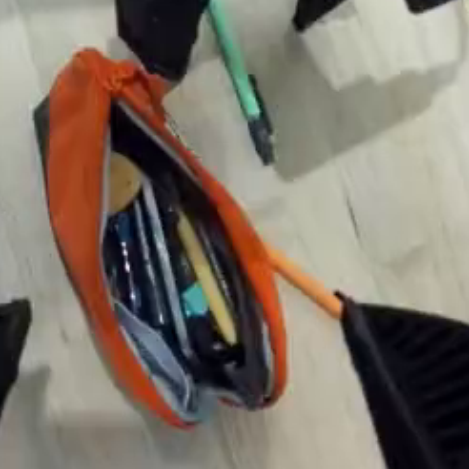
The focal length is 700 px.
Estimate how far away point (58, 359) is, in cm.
43.0
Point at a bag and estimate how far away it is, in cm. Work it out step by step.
Position in the image: (164, 258)
Opposite edges: (81, 53), (223, 400)
Size in pixels = sqrt((223 - 81)^2 + (400 - 53)^2) = 375 px
Actual size: about 21.8 cm
Depth = focal length * actual size / size in pixels = 700 * 21.8 / 375 = 40.7 cm
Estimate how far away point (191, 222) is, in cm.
41.9
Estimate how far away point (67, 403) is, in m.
0.428
